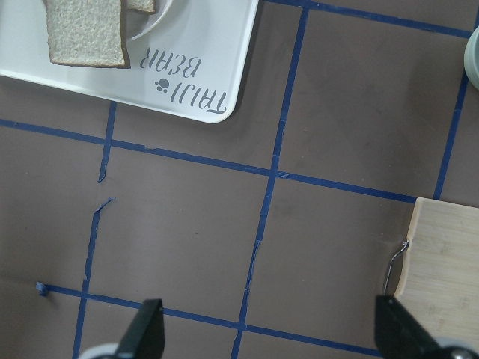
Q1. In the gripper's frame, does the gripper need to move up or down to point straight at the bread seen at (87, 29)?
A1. up

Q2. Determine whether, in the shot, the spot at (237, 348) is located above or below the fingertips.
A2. below

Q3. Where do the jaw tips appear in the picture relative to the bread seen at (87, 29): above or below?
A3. below

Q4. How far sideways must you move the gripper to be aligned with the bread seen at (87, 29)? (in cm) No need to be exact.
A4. 20 left

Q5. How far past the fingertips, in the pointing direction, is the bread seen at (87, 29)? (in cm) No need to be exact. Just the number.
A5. 29

